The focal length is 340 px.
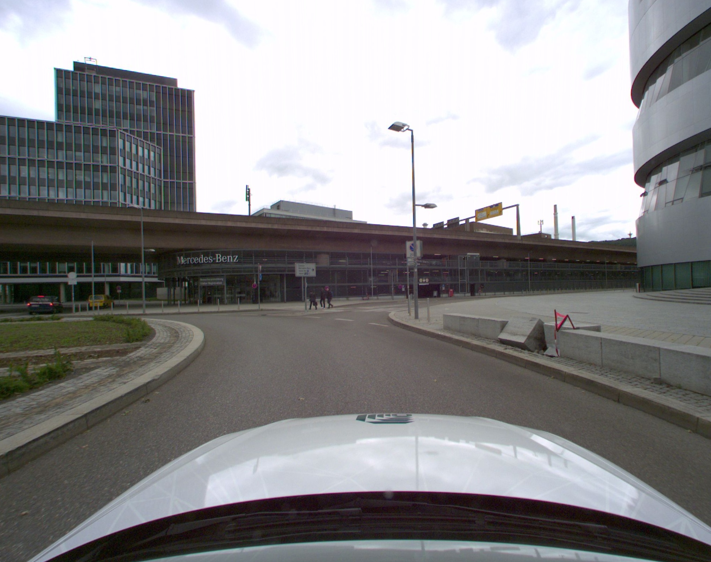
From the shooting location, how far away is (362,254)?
196 ft

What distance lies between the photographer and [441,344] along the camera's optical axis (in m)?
9.27

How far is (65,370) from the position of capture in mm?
5891

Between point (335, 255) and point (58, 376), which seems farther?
point (335, 255)

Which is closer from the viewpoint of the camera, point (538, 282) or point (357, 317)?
point (357, 317)

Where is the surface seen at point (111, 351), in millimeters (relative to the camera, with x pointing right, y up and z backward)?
(-5319, -1541, -7891)

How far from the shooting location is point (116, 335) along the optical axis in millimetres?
10800

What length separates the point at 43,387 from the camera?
524 cm

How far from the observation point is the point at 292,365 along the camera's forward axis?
22.9 feet

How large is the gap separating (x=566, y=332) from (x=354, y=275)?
1768 inches

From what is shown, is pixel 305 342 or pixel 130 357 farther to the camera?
pixel 305 342

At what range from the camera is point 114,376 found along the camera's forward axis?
6021 mm

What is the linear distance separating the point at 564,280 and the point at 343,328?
246ft

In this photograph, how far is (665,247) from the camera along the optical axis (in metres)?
44.2

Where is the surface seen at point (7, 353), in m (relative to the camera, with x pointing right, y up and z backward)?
(-7.27, -1.51, -7.72)

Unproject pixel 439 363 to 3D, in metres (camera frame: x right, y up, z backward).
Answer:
(1.74, -1.66, -6.83)

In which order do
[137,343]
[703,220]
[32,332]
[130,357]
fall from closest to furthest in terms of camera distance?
[130,357] → [137,343] → [32,332] → [703,220]

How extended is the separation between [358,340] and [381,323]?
16.0 ft

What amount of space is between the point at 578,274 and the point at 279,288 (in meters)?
66.1

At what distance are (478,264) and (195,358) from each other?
59.6 metres

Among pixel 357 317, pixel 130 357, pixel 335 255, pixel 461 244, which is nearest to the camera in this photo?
pixel 130 357

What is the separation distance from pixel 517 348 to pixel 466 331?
270 centimetres

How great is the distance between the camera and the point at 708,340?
6.92 metres
